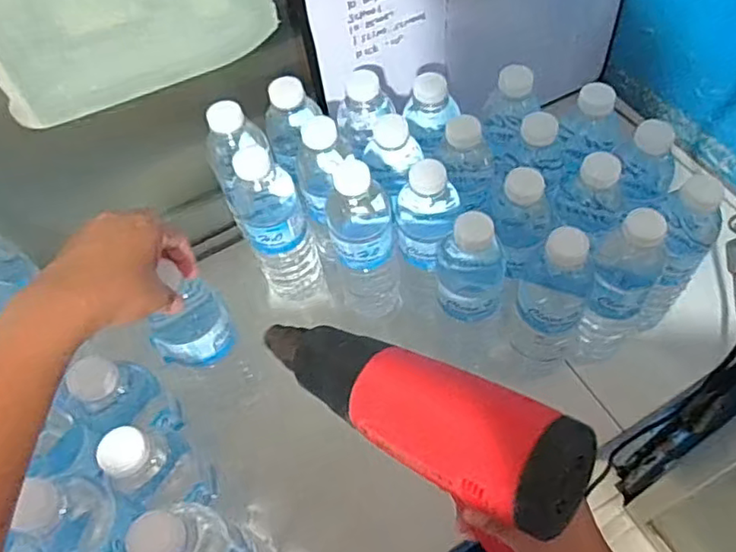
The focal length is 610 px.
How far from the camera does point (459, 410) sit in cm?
37.1

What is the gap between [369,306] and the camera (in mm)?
666

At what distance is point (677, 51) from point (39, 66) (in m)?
0.664

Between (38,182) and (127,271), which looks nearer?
(127,271)

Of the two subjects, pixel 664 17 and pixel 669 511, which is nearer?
pixel 664 17

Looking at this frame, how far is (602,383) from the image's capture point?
23.50 inches

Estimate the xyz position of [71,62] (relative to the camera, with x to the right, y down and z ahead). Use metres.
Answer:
(-0.240, -0.173, 0.514)

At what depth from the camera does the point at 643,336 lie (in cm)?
63.3

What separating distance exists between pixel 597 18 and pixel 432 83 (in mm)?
309

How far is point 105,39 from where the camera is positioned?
0.512 m

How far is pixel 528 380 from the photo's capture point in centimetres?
62.5

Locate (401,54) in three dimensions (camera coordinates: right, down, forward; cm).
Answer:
(3.5, -23.2, 64.0)

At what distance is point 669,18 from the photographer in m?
0.690

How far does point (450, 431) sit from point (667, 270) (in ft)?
0.921

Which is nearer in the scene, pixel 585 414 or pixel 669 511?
pixel 585 414

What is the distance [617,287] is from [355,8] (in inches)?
13.91

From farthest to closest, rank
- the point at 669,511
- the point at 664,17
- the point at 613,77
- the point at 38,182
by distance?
the point at 669,511
the point at 613,77
the point at 664,17
the point at 38,182

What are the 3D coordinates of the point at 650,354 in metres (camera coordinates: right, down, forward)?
(0.298, 0.083, 0.623)

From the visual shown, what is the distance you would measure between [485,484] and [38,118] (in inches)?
18.47

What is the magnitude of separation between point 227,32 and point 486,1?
0.898 feet

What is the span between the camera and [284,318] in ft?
2.216

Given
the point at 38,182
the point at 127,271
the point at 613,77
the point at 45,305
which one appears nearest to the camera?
the point at 45,305

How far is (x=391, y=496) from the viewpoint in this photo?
1.952 feet
